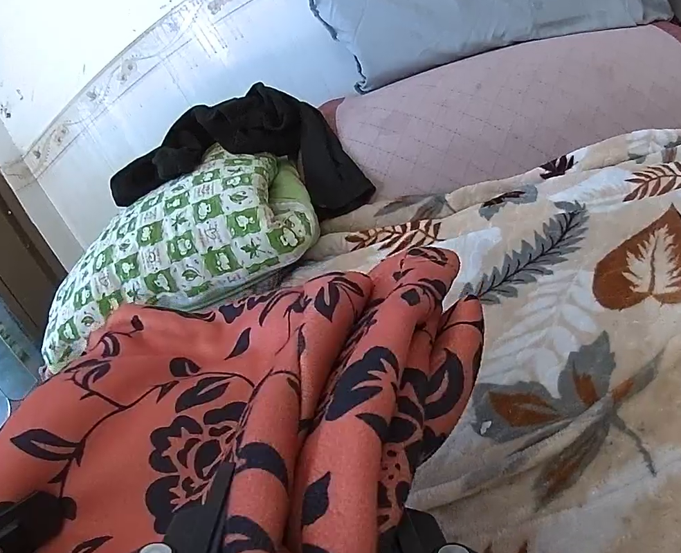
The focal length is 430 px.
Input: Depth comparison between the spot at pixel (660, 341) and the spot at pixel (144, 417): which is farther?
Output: the spot at pixel (660, 341)
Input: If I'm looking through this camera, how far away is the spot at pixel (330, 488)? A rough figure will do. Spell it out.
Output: eight centimetres
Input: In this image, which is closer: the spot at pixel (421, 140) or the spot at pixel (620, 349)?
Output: the spot at pixel (620, 349)
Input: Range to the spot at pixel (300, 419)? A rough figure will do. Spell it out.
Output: ten centimetres
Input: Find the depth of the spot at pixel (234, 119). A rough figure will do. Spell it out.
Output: sixty-six centimetres
